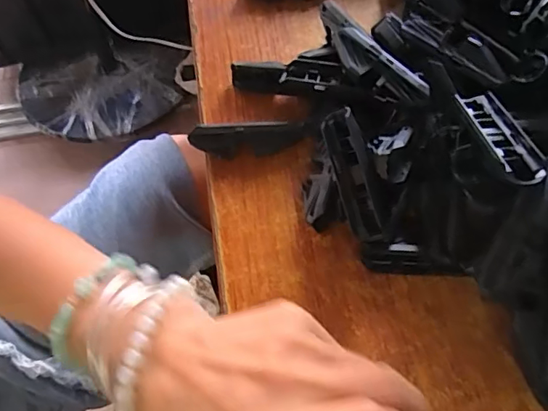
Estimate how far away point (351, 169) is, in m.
0.288
